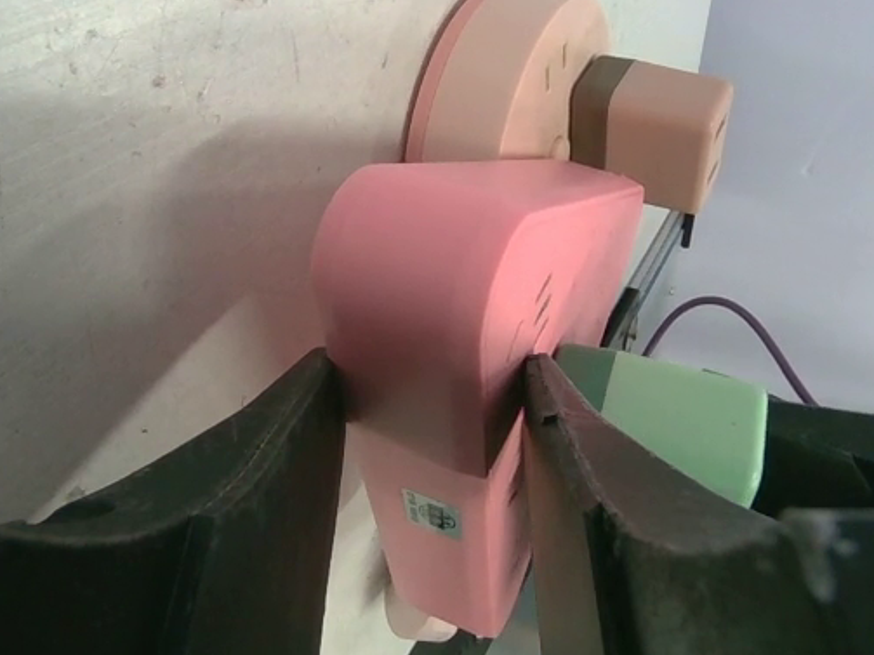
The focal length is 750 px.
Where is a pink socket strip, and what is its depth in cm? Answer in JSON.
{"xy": [473, 291], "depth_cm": 11.1}
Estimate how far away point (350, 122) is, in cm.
18.3
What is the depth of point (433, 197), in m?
0.118
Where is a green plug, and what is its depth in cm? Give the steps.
Position in the image: (673, 417)
Edges: (561, 351), (763, 452)
Size in pixels = √((763 - 561)² + (452 - 351)²) = 226 px
True size ≈ 4.5 cm
Distance from the camera = focal length × true size / size in pixels = 750 × 4.5 / 226 = 14.9 cm
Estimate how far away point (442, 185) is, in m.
0.120
